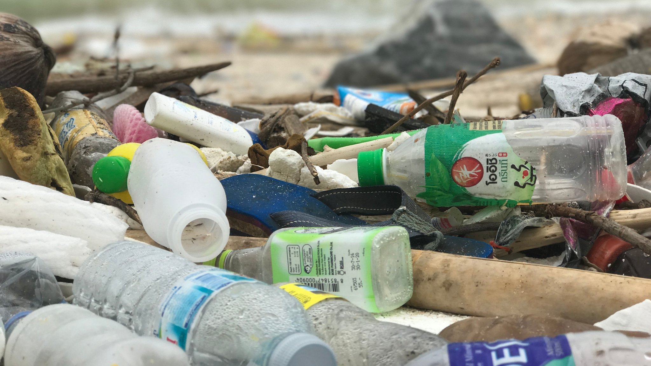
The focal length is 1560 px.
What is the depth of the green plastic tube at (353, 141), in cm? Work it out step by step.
Endpoints: (310, 146), (417, 129)
Real size ≈ 9.2 cm
Size in pixels = √((417 − 310)² + (146 − 129)²) = 108 px
Distance from the camera = focal length × real size ÷ size in pixels = 1560 × 9.2 ÷ 108 = 132.9 cm
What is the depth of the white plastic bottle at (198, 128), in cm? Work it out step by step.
Endpoints: (145, 105), (249, 146)
Real size ≈ 9.4 cm
Size in pixels = √((249 − 145)² + (146 − 105)²) = 112 px
Distance from the camera = focal length × real size ÷ size in pixels = 1560 × 9.4 ÷ 112 = 130.9 cm
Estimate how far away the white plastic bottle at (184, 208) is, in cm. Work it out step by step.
Endpoints: (154, 137), (207, 261)
Real size ≈ 9.5 cm
Size in pixels = √((207 − 154)² + (261 − 137)²) = 135 px
Distance from the camera = focal length × real size ÷ size in pixels = 1560 × 9.5 ÷ 135 = 109.8 cm
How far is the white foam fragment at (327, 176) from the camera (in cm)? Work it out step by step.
Endpoints: (300, 172), (357, 186)
Real size ≈ 4.6 cm
Size in pixels = √((357 − 300)² + (186 − 172)²) = 59 px
Distance from the camera = focal length × real size ÷ size in pixels = 1560 × 4.6 ÷ 59 = 121.6 cm
